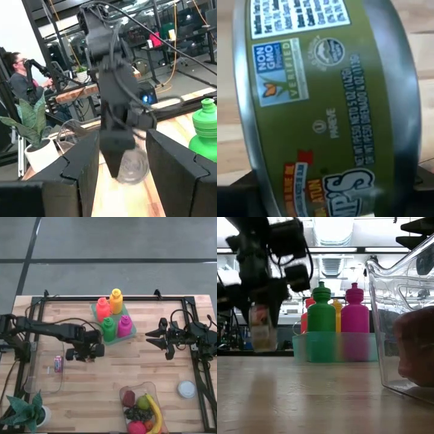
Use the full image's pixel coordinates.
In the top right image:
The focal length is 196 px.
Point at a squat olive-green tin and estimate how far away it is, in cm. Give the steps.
Pixel: (324, 103)
Opposite edges: (239, 108), (420, 108)
Apparent size = 420 - 239 = 181 px
True size ~ 5.5 cm
Depth = focal length * true size / apparent size = 196 * 5.5 / 181 = 6.0 cm
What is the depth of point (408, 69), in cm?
5.9
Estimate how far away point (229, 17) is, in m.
0.11
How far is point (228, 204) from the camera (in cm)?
3.6
